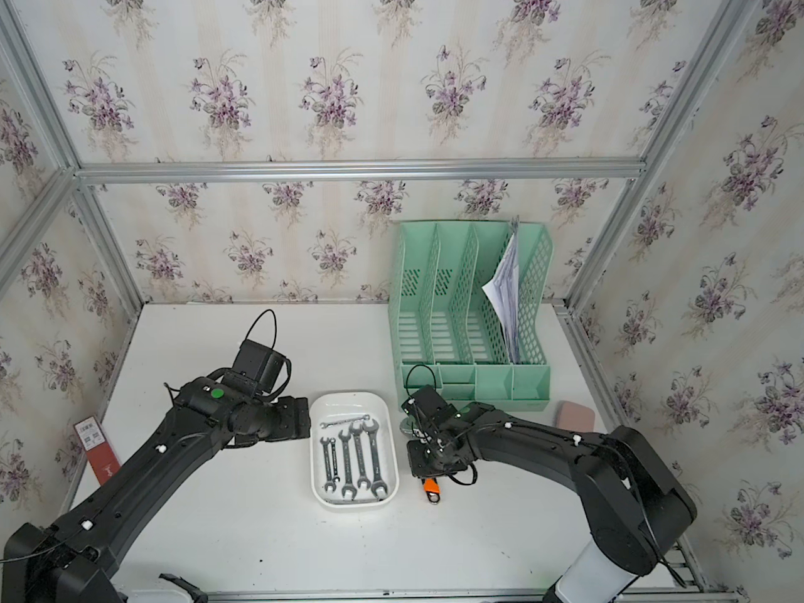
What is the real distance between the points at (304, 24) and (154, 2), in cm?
25.1
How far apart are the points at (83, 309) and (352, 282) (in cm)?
64.9
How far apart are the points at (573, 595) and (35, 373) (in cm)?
97.9
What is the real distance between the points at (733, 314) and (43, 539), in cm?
104.9
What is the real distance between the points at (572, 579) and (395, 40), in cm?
91.0
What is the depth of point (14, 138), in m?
0.810
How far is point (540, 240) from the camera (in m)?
1.035
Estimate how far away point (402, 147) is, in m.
0.964
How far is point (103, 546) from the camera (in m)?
0.413
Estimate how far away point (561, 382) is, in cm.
107.8
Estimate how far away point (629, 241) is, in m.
1.066
